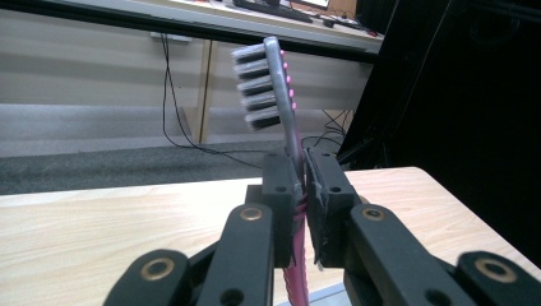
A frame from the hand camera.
**Report the depth value at the bristles located at (258, 89).**
99 millimetres

**What distance separates the spot at (125, 126) from the camera?**
1548 millimetres

**how much behind the spot at (317, 179) is the spot at (475, 212)**
997 millimetres

